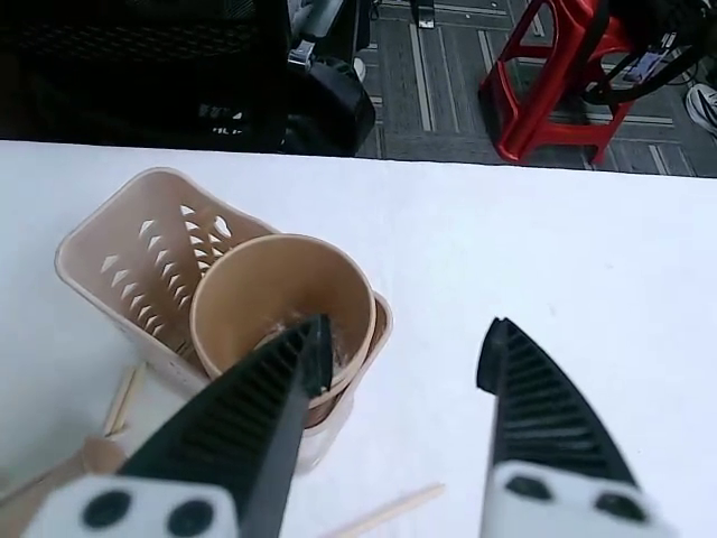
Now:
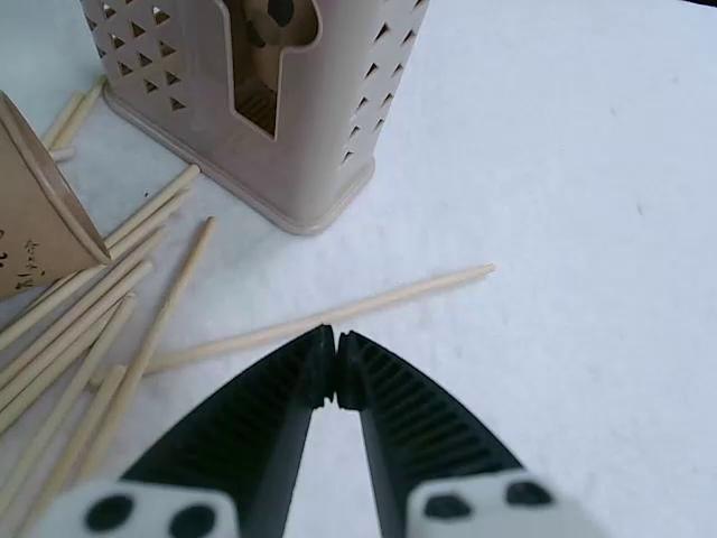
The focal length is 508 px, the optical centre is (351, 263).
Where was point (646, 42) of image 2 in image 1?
[584, 236]
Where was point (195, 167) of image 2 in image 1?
hidden
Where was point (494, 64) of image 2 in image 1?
[450, 283]
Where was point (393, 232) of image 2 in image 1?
[368, 461]
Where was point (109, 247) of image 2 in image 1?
hidden
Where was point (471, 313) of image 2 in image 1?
[429, 529]
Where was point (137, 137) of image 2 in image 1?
[175, 399]
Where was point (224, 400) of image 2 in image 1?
on the gripper
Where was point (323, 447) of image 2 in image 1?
out of view
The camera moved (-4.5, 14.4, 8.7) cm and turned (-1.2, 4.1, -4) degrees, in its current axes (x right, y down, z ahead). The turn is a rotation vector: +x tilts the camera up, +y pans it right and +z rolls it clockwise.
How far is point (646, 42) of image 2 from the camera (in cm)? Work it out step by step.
Same point in image 1: (584, 236)
Lens distortion: small
Corrected for the turn = (584, 236) rotated by (1.2, -4.1, 4) degrees = (543, 241)
Disparity in y = 241 - 42 = 199 px
Pixels from centre = 241 - 263 = -22 px
Depth = (focal length * move down - pixels from centre * move ahead) / disparity = (508 * 14.4 - (-22) * 8.7) / 199 = (7315.2 - (-191.4)) / 199 = 7506.6 / 199 = 37.7 cm
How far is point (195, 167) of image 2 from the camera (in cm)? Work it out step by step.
Same point in image 1: hidden, so can't triangulate
Estimated depth ≈ 25.8 cm
